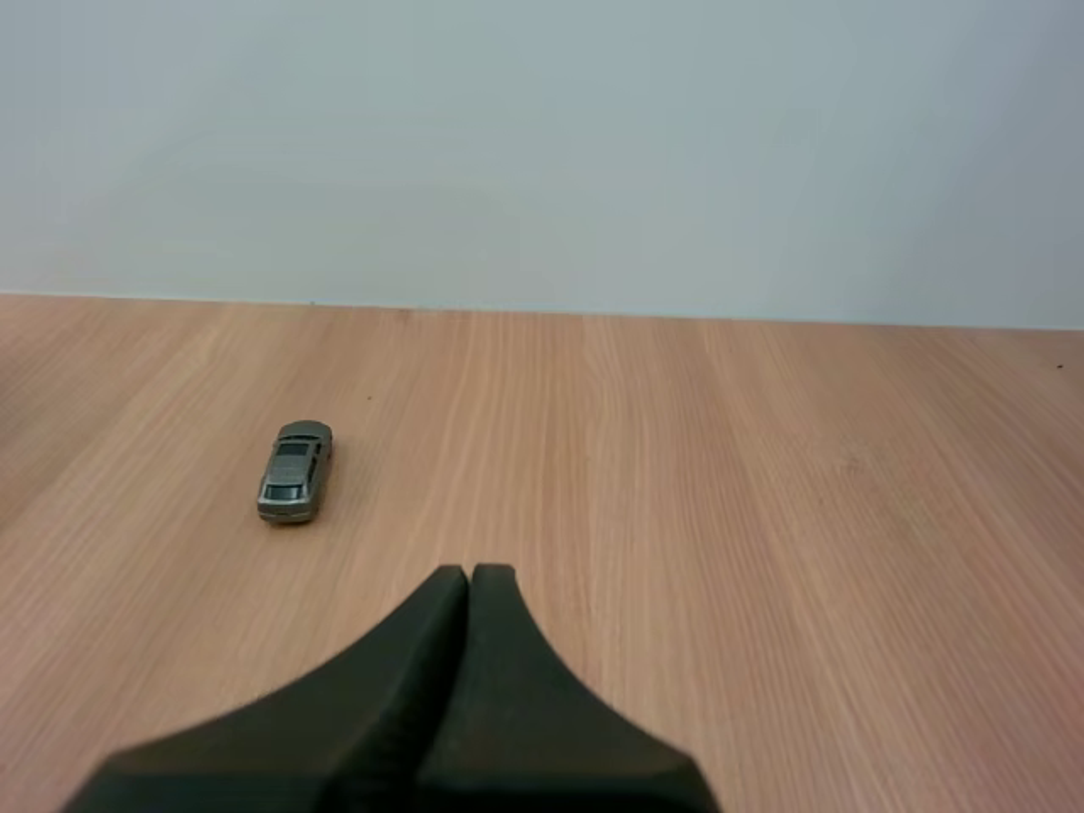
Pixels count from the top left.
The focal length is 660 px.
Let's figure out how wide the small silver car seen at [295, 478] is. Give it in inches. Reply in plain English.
Width-wise, the small silver car seen at [295, 478] comes in at 1.0 inches.

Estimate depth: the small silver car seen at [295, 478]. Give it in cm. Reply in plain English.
From the viewpoint of this photo, the small silver car seen at [295, 478] is 29.7 centimetres away.

